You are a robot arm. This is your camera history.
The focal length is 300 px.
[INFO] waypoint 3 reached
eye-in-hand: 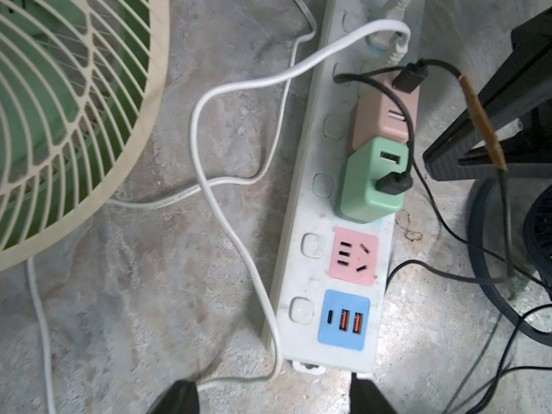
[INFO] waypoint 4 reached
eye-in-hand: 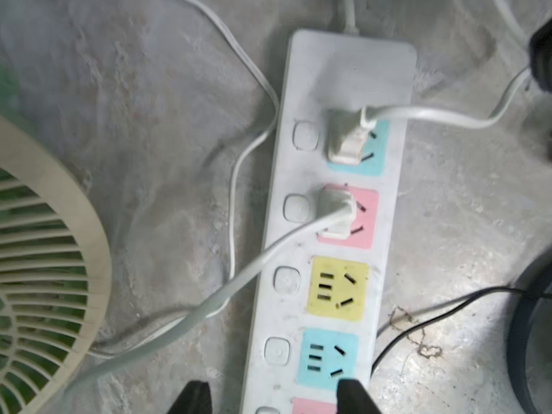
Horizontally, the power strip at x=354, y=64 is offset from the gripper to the right.
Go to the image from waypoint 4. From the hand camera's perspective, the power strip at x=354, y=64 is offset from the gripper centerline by 8.6 cm up.
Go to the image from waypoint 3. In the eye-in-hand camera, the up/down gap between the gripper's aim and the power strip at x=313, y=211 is 0.2 cm up.
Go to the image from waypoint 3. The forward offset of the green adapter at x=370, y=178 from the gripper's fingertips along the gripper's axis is 10.2 cm.
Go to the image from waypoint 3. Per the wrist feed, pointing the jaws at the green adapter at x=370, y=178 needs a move up.
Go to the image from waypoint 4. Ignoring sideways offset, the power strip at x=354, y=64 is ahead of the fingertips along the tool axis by 13.4 cm.
